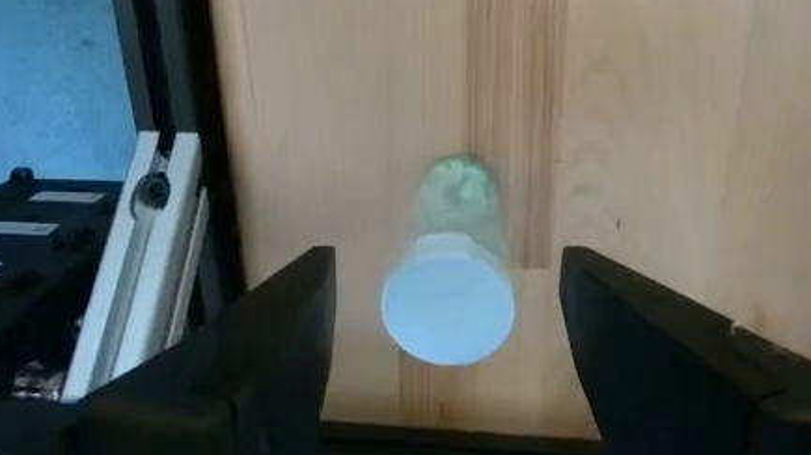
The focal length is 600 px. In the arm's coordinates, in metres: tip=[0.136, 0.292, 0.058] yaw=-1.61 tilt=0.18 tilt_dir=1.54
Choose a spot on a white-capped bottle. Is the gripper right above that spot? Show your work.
White-capped bottle: at (450, 288)
Spot straight below the gripper: (466, 260)
Error right in the picture ≈ -0.003 m
Error up in the picture ≈ -0.005 m
Picture right, in the arm's axes = (cos(yaw), sin(yaw)) = (cos(-1.61), sin(-1.61)) = (-0.039, -0.999)
Picture up, in the arm's axes = (-sin(yaw), cos(yaw)) = (0.999, -0.039)
Move = error right × picture right + error up × picture up = -0.003 × (-0.039, -0.999) + (-0.005) × (0.999, -0.039) = (-0.005, 0.003) m
New position = tip + move = (0.136, 0.292) + (-0.005, 0.003) = (0.131, 0.295) m
Distance to move = √((-0.005)² + 0.003²) = 0.006 m
Lined up (within 0.02 m)? 0.006 < 0.02, so yes
